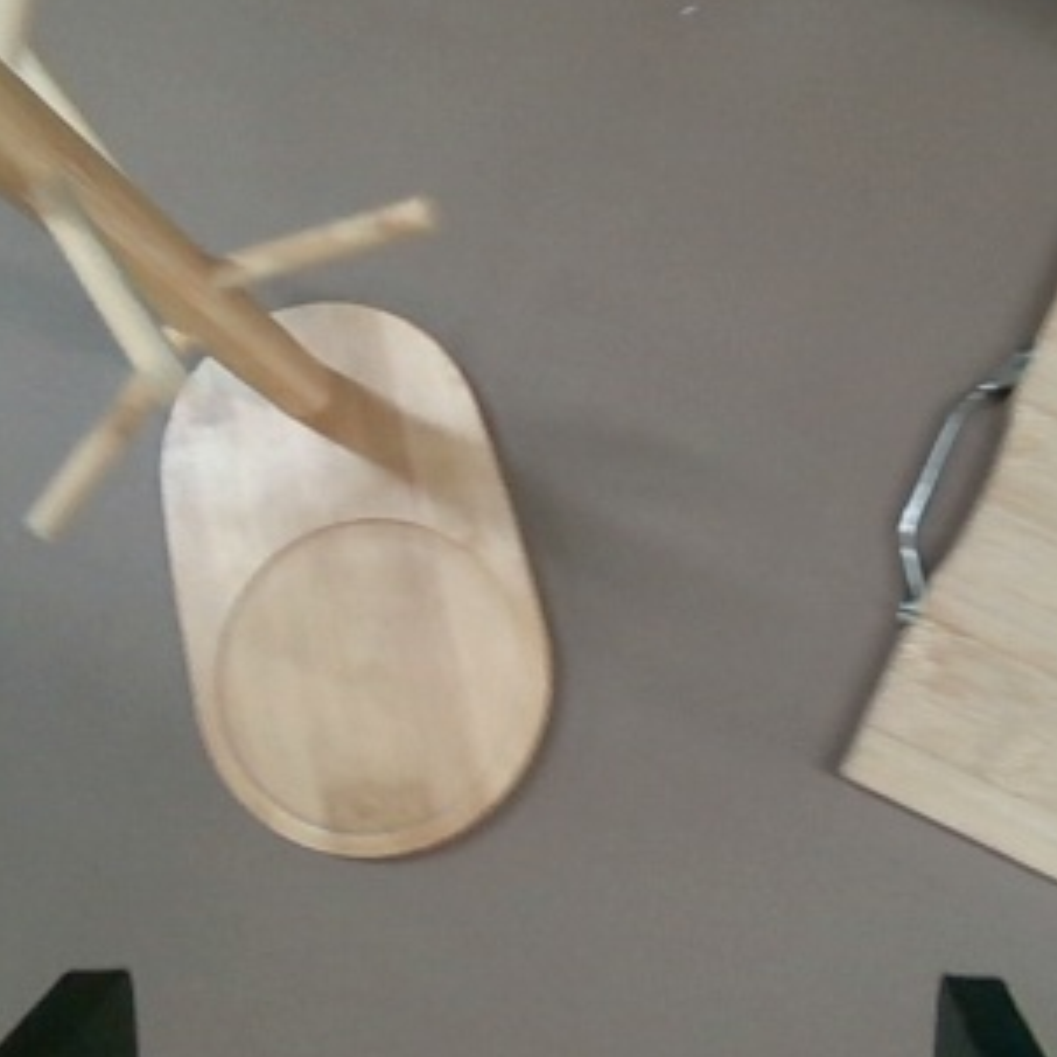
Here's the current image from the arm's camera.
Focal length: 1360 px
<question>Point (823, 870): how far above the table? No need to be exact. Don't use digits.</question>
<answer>zero centimetres</answer>
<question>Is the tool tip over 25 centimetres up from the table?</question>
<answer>yes</answer>
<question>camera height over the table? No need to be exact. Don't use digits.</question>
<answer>fifty-two centimetres</answer>
